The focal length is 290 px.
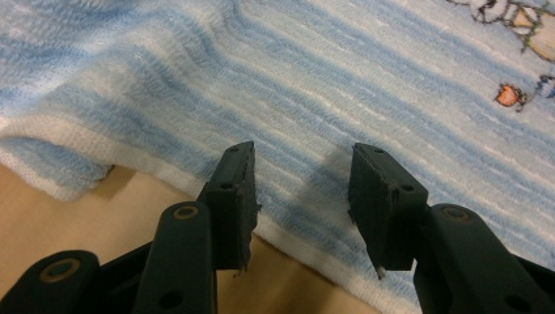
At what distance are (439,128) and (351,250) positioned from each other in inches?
2.41

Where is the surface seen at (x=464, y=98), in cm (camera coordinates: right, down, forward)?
(8.5, -2.7, 12.8)

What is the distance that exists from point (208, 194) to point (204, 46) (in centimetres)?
7.9

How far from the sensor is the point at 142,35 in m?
0.119

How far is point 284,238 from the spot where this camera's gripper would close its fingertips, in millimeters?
28

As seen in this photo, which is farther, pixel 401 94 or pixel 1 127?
pixel 401 94

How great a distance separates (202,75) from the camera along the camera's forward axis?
11.8cm

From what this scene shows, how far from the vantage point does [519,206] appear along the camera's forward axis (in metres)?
0.117

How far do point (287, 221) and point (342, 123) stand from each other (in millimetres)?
47

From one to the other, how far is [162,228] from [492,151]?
0.137m

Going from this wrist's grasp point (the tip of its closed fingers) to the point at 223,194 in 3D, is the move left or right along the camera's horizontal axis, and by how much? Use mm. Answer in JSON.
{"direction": "left", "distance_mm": 24}

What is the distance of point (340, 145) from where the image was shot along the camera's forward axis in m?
0.111

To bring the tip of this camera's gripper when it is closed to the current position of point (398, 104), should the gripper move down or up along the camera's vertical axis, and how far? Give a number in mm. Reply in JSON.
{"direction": "up", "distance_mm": 31}

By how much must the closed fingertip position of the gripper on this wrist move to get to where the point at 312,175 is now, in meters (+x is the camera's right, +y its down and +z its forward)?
(0.005, 0.001, 0.009)

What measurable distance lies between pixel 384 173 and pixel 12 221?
0.146 meters

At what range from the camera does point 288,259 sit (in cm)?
11.9

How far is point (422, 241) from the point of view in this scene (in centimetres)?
7.1

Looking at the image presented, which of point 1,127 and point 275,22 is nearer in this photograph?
point 1,127

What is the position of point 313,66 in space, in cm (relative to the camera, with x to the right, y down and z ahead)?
(1.5, -3.8, 11.8)

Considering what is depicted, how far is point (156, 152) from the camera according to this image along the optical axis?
12.4cm

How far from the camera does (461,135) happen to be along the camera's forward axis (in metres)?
0.121

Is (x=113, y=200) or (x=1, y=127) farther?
(x=113, y=200)

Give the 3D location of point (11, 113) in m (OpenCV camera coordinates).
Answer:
(-0.095, -0.016, 0.100)

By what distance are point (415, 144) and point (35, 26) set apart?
16.6 cm

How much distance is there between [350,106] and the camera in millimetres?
114
